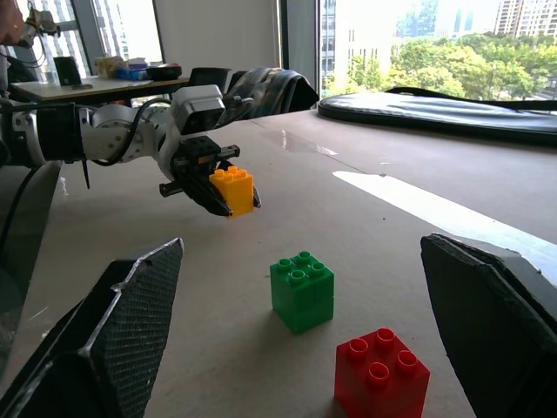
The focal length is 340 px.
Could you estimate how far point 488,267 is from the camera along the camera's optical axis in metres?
0.073

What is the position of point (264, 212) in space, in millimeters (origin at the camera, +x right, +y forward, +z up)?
(-9, 373, -4)

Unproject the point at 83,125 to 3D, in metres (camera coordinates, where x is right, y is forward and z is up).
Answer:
(-0.210, 0.383, 0.094)

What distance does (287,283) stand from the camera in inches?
8.55

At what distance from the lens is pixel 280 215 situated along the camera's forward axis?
36.7 centimetres

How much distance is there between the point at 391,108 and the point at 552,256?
19.56 inches

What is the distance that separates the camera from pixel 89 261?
317mm

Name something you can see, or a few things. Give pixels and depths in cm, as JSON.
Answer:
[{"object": "held yellow cube", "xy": [233, 189], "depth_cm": 35.3}, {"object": "green cube", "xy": [301, 290], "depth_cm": 21.3}, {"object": "red cube", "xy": [379, 374], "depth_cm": 15.4}]

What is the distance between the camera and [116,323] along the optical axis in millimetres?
64

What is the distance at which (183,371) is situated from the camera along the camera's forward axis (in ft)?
0.670

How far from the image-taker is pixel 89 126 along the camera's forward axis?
1.260 ft

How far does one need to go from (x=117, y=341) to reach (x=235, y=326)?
18.0cm

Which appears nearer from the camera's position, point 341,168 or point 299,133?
point 341,168

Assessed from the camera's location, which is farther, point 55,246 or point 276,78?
point 276,78

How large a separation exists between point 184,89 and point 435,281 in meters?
0.316

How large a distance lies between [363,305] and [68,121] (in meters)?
0.359

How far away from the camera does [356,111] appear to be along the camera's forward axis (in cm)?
71.1

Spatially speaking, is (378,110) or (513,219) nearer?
(513,219)
